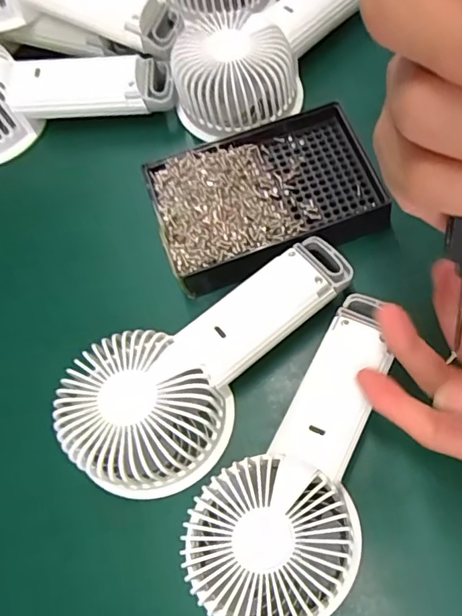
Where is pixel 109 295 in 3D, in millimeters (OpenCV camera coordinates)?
(-73, -2, 340)

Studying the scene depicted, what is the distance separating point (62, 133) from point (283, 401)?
254 millimetres

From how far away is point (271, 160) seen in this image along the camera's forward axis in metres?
0.336

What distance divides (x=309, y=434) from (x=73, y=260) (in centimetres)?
20.6

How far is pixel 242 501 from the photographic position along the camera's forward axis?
218 mm

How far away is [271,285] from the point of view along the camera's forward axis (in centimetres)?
28.1

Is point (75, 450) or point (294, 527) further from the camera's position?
point (75, 450)

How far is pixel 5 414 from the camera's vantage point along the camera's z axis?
1.036 feet

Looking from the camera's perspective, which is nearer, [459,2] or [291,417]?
[459,2]

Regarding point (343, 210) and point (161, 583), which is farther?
point (343, 210)

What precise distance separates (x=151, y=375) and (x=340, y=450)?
10.3cm

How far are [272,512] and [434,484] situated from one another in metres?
0.095

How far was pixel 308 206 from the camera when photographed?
0.315 meters

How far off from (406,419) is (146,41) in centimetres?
30.9

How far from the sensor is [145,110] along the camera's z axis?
0.373 metres

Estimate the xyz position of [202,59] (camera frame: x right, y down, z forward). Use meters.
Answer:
(-0.011, -0.156, 0.353)

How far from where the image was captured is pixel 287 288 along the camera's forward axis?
277 millimetres

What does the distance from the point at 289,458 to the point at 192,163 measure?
19.9 centimetres

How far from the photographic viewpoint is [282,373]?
0.282 m

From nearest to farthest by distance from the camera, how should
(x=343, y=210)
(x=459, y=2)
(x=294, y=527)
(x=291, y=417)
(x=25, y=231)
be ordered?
(x=459, y=2)
(x=294, y=527)
(x=291, y=417)
(x=343, y=210)
(x=25, y=231)

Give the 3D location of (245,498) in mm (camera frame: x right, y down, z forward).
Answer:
(8, 92, 218)

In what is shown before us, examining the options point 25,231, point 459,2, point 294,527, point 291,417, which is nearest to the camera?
point 459,2

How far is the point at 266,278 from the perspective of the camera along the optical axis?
28.4 cm
